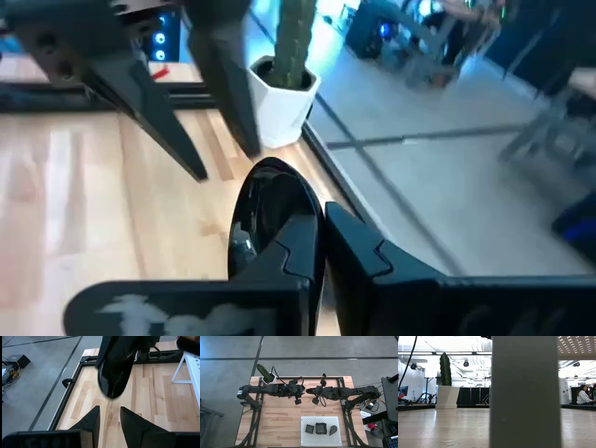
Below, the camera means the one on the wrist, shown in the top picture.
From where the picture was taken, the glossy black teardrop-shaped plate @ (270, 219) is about 0.123 meters away.
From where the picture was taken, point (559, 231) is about 2.112 meters away.
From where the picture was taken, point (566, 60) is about 3.643 meters away.
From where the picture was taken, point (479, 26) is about 3.017 meters away.
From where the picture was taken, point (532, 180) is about 2.615 meters away.
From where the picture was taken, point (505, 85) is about 4.333 meters away.
